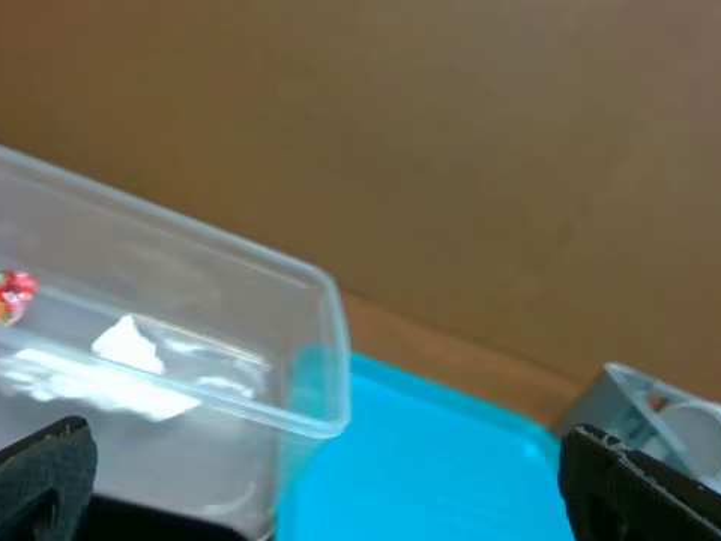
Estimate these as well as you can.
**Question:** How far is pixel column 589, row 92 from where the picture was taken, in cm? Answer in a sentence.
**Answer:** Pixel column 589, row 92 lies at roughly 56.4 cm from the camera.

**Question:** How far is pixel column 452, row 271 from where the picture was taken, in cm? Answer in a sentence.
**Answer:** Pixel column 452, row 271 lies at roughly 65.6 cm from the camera.

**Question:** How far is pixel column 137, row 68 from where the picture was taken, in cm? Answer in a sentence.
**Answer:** Pixel column 137, row 68 lies at roughly 53.3 cm from the camera.

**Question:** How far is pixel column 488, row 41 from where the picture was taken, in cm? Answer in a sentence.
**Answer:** Pixel column 488, row 41 lies at roughly 53.6 cm from the camera.

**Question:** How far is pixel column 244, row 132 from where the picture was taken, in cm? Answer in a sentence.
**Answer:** Pixel column 244, row 132 lies at roughly 56.6 cm from the camera.

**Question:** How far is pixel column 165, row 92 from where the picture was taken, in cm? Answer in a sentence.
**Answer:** Pixel column 165, row 92 lies at roughly 54.5 cm from the camera.

